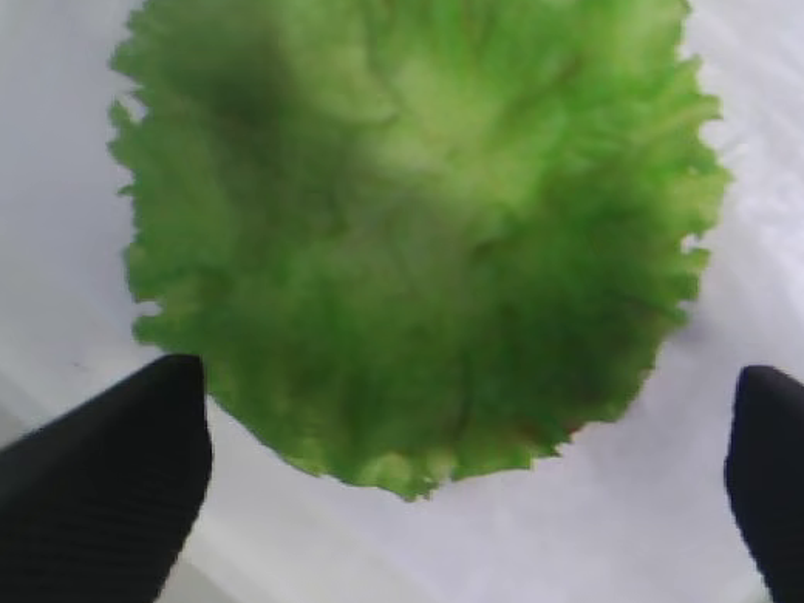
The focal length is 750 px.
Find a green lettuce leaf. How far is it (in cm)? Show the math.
Pixel: (425, 175)
Edges: (132, 197), (721, 197)
Apparent size = 721 - 132 = 589 px
Physical size ~ 11.2 cm
Depth = focal length * physical size / apparent size = 750 * 11.2 / 589 = 14.3 cm
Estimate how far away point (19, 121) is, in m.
0.175
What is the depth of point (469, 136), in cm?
13.7
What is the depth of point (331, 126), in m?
0.142
